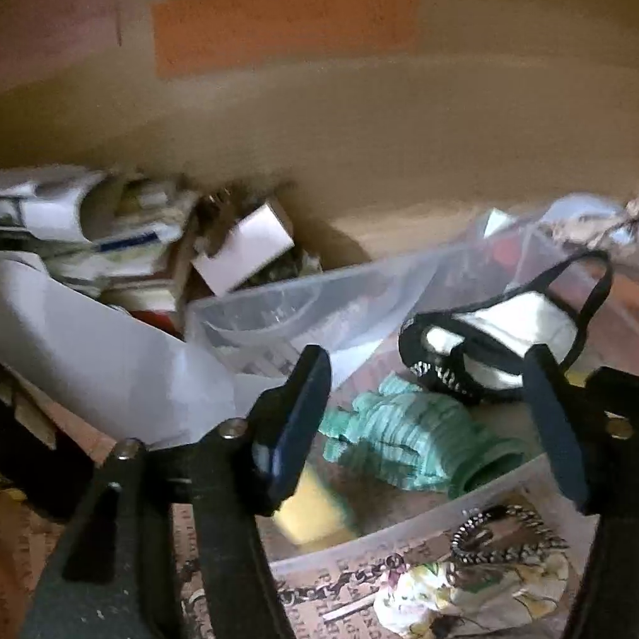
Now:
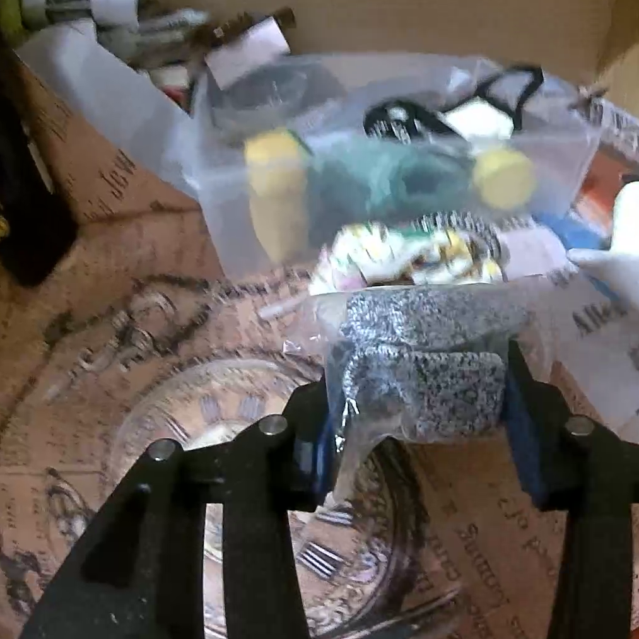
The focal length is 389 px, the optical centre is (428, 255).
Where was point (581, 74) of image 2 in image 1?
[627, 185]
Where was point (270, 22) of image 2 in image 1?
[265, 210]
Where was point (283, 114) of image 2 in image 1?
[299, 327]
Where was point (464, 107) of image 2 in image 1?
[515, 301]
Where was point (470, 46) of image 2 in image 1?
[510, 183]
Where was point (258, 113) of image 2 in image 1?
[268, 331]
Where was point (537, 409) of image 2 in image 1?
on the gripper
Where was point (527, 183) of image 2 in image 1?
hidden
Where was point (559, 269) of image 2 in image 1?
hidden
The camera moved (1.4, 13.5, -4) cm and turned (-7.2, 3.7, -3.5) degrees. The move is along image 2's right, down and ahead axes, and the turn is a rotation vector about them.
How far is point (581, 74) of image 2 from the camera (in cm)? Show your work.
Same point in image 1: (627, 185)
Lens distortion: too large to triangulate
Depth by eye ≈ 49.4 cm
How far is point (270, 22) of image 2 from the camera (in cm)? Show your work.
Same point in image 1: (265, 210)
Lens distortion: too large to triangulate
Depth by eye ≈ 27.6 cm
